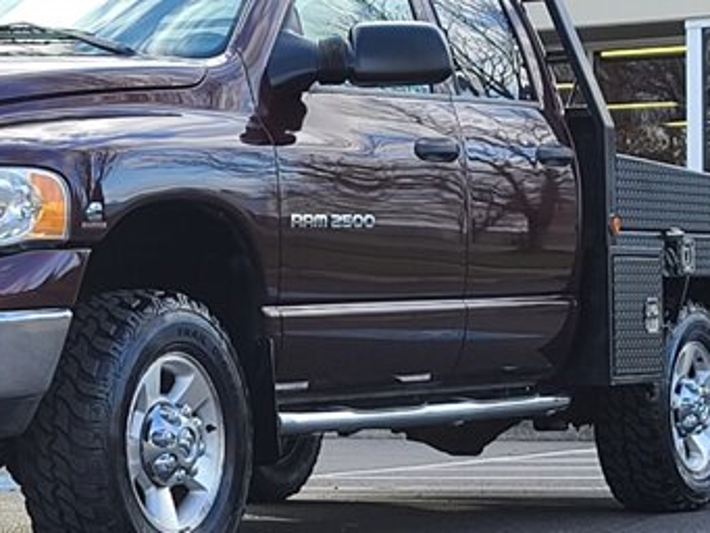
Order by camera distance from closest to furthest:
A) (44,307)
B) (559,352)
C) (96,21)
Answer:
(44,307) → (96,21) → (559,352)

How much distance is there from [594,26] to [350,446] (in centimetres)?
812

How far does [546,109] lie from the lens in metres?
8.82

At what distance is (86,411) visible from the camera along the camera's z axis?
20.6 ft

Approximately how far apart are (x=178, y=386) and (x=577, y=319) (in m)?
2.53

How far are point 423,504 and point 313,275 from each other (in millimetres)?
3265

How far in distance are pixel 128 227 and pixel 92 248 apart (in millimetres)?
420

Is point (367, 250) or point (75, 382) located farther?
point (367, 250)

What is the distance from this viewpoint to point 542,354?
8.65 meters

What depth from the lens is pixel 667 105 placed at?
22.8 m

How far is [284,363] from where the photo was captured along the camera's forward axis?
23.7 ft

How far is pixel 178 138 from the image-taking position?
21.9 ft

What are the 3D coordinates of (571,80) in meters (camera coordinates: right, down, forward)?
(0.83, -0.71, 9.36)

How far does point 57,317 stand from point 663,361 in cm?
362

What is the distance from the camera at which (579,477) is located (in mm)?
12224

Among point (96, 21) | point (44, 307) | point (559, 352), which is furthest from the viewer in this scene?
point (559, 352)

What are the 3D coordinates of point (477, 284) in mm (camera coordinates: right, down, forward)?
(408, 59, 8107)

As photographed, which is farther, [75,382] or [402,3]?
[402,3]

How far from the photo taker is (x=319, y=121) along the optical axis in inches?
289

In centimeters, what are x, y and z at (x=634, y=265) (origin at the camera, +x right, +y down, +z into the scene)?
(102, 0, 901)

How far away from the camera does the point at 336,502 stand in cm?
1037

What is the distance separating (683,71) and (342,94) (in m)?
15.3

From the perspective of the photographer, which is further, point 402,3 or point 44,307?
point 402,3
